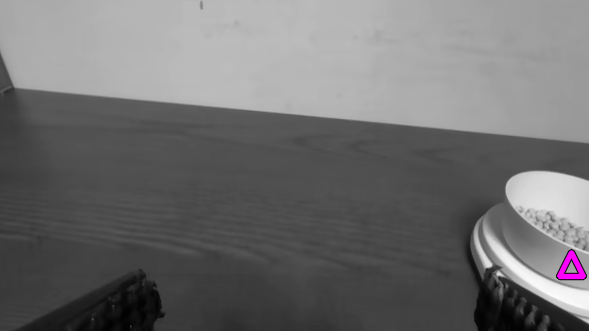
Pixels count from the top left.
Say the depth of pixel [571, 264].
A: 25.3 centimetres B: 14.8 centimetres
A
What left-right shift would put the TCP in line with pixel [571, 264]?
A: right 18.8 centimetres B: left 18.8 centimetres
A
